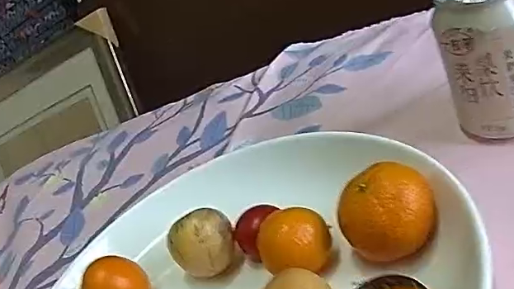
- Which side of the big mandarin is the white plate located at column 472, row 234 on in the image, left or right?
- right
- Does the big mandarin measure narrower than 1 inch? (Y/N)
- N
